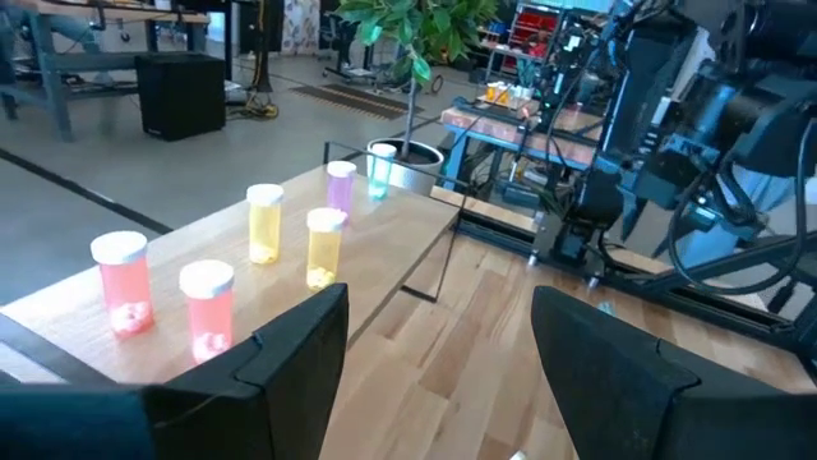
If the yellow bottle at (264, 193) gets towed away from the middle of the image, which side goes last, left or right? right
If a crop box centered on the yellow bottle at (264, 193) were slid until it was centered on the pink bottle at (120, 247), would it slide left or right? left
To centre the pink bottle at (120, 247) in the photo, should the camera be panned right or left? left
